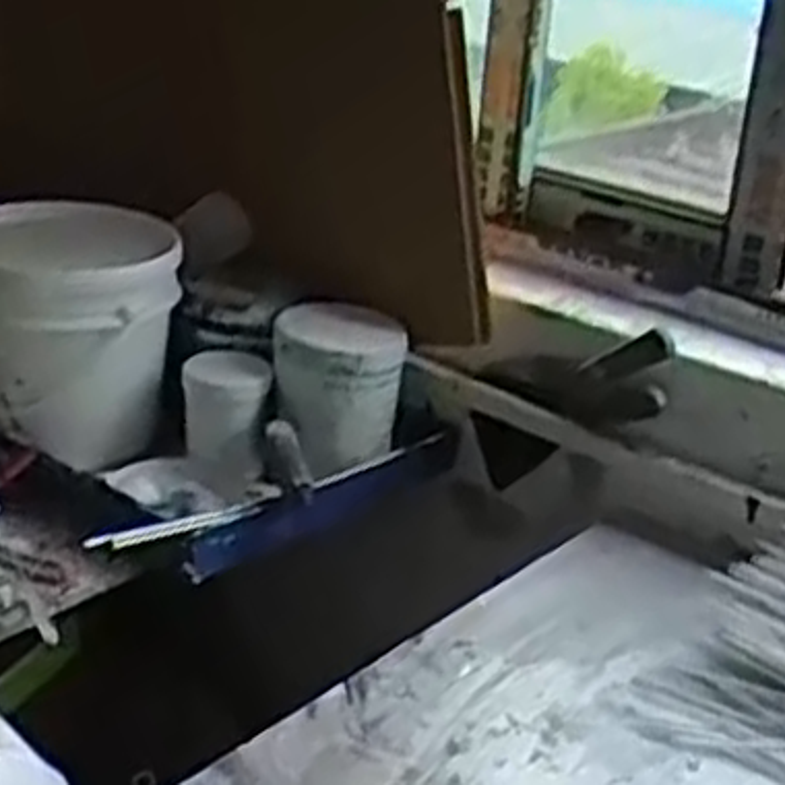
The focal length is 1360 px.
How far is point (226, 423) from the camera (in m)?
1.115
